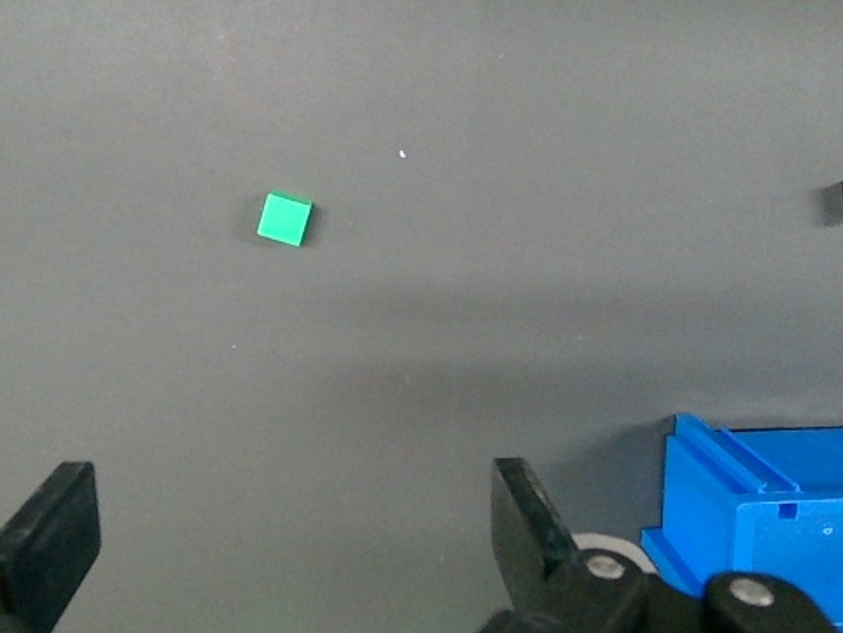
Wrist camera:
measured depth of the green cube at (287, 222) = 57.4 cm
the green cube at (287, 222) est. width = 4.0 cm
